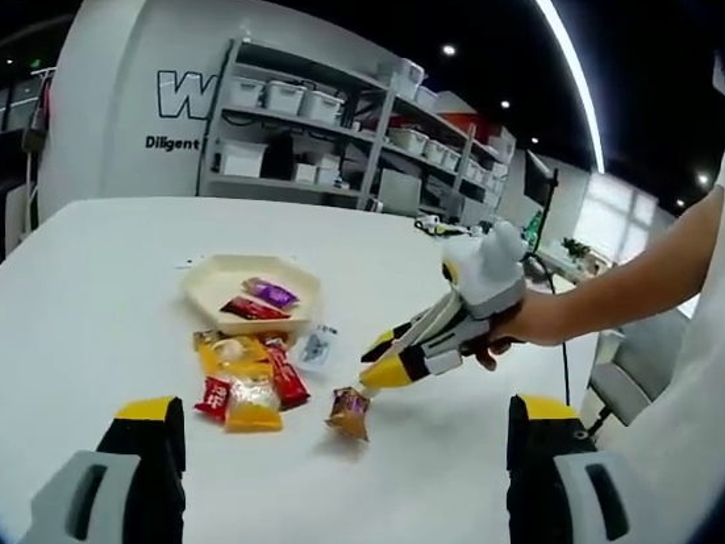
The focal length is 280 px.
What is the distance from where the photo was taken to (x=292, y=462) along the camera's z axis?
19.0 centimetres

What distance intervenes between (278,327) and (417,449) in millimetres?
215

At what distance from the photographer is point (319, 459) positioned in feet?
0.659

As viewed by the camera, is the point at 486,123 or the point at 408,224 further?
the point at 486,123

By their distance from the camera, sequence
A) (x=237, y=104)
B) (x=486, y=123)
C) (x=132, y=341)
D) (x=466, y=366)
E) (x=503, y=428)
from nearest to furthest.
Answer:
(x=132, y=341), (x=503, y=428), (x=466, y=366), (x=237, y=104), (x=486, y=123)

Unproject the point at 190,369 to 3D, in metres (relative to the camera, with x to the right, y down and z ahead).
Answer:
(-0.183, 0.103, 0.243)

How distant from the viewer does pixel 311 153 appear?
8.582 feet

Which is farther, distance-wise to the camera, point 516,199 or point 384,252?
point 516,199

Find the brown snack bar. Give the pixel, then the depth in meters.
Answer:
(349, 412), 0.227 meters

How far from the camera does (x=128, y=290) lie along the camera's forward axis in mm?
312

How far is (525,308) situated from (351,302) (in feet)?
0.999

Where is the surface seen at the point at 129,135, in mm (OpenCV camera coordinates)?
(-1986, -1214, 1546)

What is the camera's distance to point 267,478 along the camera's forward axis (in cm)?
16.8

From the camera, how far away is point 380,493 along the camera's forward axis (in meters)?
0.181

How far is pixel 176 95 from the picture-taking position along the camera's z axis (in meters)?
1.693

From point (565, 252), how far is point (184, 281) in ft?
13.542

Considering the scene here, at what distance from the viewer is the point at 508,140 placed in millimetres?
4335

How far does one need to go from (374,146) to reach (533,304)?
2.503 m
